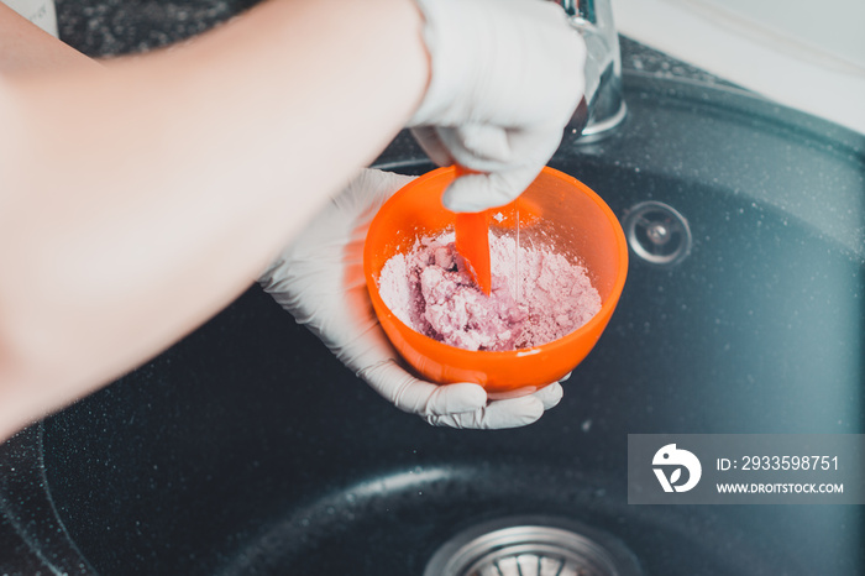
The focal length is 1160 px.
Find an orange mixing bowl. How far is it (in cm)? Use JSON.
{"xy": [539, 221], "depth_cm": 63.8}
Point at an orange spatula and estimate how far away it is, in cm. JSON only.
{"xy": [475, 242], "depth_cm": 60.1}
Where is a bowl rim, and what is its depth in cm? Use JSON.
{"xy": [536, 349], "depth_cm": 55.0}
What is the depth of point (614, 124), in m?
0.738
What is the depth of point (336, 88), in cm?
45.7
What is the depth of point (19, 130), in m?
0.436
